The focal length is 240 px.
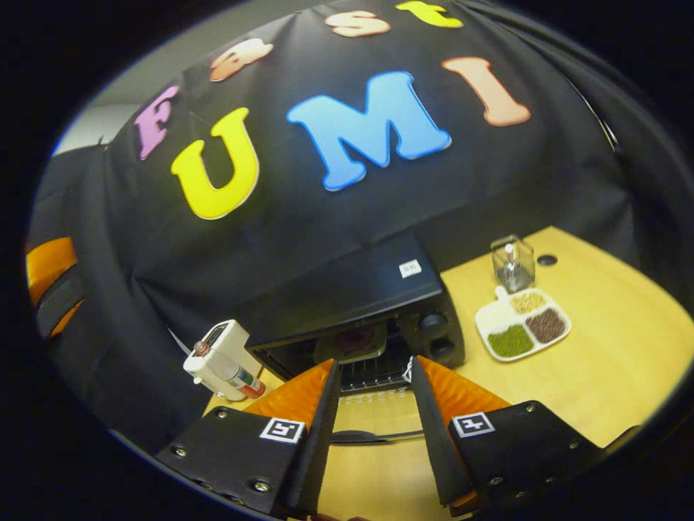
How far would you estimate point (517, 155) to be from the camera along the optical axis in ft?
1.413

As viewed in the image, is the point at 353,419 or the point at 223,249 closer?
the point at 353,419

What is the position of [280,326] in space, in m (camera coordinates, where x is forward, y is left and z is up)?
(0.374, 0.118, -0.128)

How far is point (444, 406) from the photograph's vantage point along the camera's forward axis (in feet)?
0.247

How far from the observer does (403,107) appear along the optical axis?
16.67 inches

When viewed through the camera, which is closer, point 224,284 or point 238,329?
point 238,329

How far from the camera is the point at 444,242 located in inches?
22.40

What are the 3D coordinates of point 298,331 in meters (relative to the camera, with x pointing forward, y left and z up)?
(0.332, 0.076, -0.122)

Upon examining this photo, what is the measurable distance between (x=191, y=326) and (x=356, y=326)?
2.155 ft

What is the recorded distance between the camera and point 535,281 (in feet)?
1.283

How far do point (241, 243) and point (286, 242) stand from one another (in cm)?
14.0

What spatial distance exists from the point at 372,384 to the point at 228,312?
1.871ft

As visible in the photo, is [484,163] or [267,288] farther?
[267,288]

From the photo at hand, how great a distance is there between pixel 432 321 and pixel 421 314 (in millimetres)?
20

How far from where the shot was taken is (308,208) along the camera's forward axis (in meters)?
0.557

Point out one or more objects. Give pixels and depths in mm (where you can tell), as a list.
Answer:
- light wooden table [613, 340]
- clear glass jar [513, 262]
- white plastic toaster [223, 358]: 421 mm
- black box-shaped electric oven [367, 304]: 318 mm

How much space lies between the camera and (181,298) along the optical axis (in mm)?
631

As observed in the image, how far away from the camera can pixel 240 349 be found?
0.511 m
